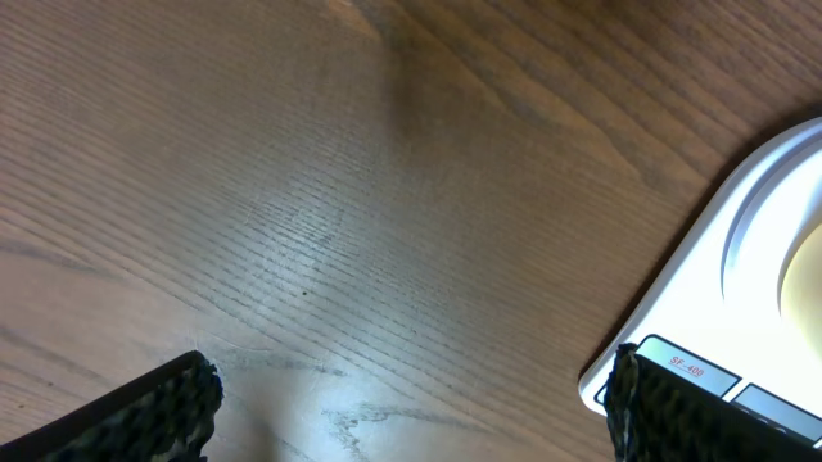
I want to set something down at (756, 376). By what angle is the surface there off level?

Roughly 4 degrees.

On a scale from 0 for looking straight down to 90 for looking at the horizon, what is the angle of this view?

Roughly 13 degrees.

